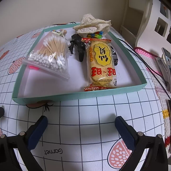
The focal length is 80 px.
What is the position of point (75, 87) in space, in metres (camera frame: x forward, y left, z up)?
(0.134, 0.017, -0.003)

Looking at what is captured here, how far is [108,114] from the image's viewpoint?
0.115 m

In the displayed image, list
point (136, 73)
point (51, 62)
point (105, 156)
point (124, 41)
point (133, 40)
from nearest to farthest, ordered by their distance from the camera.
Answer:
1. point (105, 156)
2. point (51, 62)
3. point (136, 73)
4. point (124, 41)
5. point (133, 40)

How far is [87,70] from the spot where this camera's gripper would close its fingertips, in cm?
7.4

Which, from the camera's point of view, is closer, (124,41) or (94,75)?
(94,75)

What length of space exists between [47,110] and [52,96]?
1.28 inches

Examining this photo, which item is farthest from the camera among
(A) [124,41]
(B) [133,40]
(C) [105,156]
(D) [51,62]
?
(B) [133,40]

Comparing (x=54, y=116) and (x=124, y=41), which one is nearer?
(x=54, y=116)

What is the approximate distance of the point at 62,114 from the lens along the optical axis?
112mm

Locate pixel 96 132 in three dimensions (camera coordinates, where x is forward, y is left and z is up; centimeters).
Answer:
(9.9, -1.7, -6.6)

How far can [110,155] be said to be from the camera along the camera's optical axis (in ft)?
0.265

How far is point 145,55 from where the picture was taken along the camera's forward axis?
227 millimetres

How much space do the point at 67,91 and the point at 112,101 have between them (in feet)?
0.247

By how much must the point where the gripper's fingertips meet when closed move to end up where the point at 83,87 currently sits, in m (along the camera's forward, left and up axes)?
(0.010, -0.004, 0.043)

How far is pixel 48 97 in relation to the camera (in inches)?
3.92

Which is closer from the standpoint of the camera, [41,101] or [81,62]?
[41,101]

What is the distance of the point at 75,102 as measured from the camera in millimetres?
122

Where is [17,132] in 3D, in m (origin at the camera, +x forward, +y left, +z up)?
(0.085, 0.118, -0.081)

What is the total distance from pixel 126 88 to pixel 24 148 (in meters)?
0.144

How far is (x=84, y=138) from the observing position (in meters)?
0.095

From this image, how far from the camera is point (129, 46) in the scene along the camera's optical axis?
9.07 inches

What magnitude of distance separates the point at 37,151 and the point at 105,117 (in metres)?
0.121

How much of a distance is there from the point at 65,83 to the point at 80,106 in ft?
0.156

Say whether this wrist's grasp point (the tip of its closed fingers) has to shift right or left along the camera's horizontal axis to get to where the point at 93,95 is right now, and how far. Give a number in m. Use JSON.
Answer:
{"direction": "right", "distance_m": 0.019}

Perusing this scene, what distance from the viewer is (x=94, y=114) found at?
114 mm

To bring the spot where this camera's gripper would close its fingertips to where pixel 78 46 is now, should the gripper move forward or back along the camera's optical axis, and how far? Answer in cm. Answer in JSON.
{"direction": "forward", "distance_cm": 3.9}

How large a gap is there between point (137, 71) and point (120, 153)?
15.5 cm
